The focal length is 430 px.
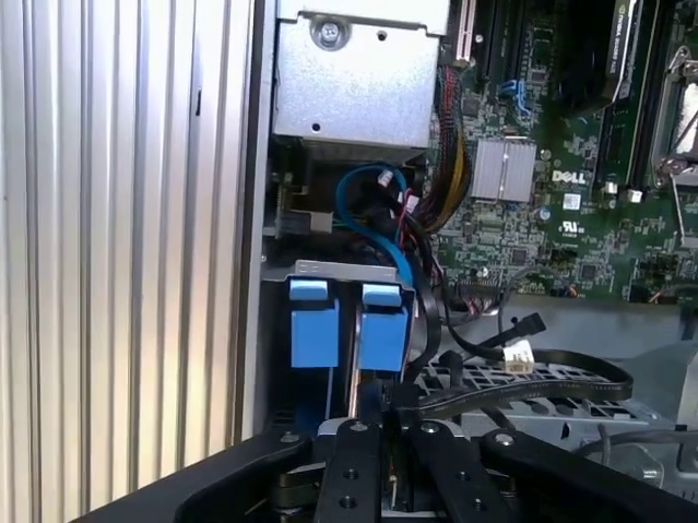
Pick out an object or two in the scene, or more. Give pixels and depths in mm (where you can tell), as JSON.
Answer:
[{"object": "flat black wire", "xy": [546, 390]}, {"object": "perforated grey cage", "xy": [537, 419], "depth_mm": 265}, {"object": "blue wire", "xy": [342, 201]}]

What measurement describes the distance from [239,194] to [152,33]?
13.1cm

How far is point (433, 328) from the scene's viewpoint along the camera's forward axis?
0.737 feet

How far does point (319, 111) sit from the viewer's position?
0.169 metres

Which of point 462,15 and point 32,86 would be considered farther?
point 32,86

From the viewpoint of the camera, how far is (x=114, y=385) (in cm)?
34.7

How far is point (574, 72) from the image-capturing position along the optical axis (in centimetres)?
27.3

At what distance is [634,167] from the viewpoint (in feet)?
1.060

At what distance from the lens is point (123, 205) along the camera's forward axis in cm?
32.8

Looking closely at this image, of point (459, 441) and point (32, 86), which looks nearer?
point (459, 441)

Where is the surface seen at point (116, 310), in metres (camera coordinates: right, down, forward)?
(-0.184, 0.039, 0.339)

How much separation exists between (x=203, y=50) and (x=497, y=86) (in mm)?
217

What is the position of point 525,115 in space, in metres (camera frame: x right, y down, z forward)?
(0.129, -0.107, 0.313)

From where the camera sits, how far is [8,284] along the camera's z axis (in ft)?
1.087

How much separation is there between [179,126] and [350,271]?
8.43 inches

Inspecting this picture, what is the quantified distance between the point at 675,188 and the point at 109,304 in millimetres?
435

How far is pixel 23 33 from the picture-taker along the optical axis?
1.013 feet

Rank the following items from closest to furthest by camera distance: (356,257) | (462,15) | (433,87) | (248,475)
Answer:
(248,475) → (433,87) → (356,257) → (462,15)
